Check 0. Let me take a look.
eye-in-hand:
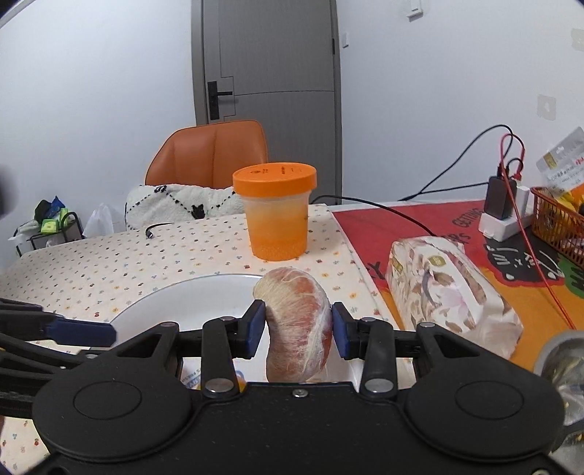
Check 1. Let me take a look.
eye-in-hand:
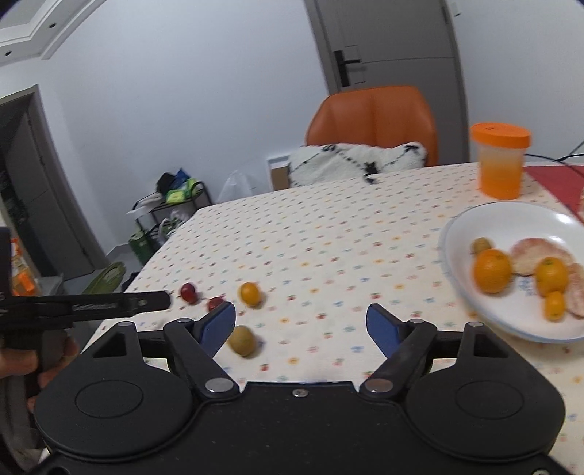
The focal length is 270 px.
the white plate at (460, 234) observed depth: 25.5 cm
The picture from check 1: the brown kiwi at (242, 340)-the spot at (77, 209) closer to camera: The brown kiwi at (242, 340)
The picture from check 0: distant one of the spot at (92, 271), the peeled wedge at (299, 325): The spot at (92, 271)
